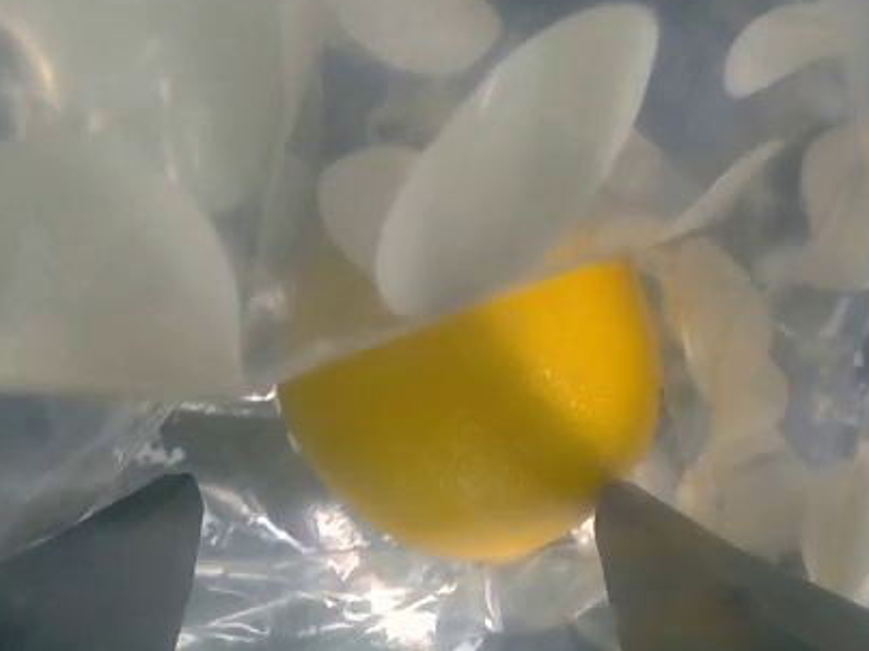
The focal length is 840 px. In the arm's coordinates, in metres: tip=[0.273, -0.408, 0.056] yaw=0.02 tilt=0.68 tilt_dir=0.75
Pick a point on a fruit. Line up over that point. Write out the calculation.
Fruit: at (471, 436)
Going straight down, the gripper lands at: (397, 500)
Gap right in the picture ≈ 0.003 m
Gap up in the picture ≈ 0.019 m
Picture right, in the arm's axes = (cos(yaw), sin(yaw)) = (cos(0.02), sin(0.02)) = (1.000, 0.020)
Picture up, in the arm's axes = (-sin(yaw), cos(yaw)) = (-0.020, 1.000)
Move = gap right × picture right + gap up × picture up = 0.003 × (1.000, 0.020) + 0.019 × (-0.020, 1.000) = (0.003, 0.019) m
New position = tip + move = (0.273, -0.408) + (0.003, 0.019) = (0.276, -0.389) m
Distance to move = √(0.003² + 0.019²) = 0.019 m
Lined up before the move (within 0.02 m)? 0.019 < 0.02, so yes
